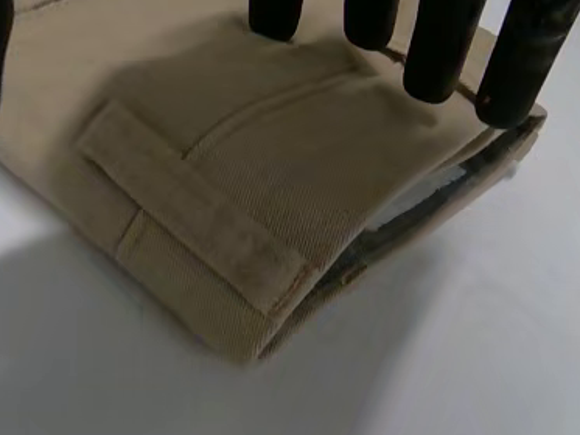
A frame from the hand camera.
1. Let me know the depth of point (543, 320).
Roughly 7.8 inches.
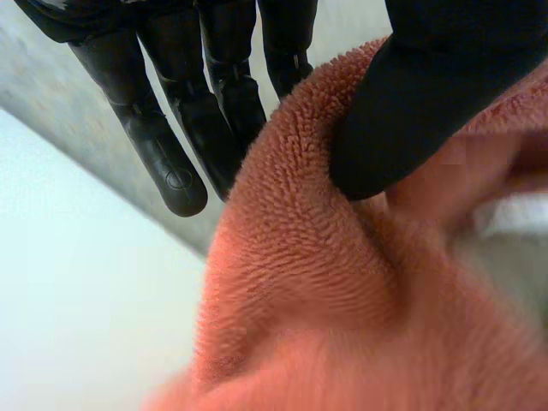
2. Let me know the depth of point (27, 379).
Roughly 15.3 inches.
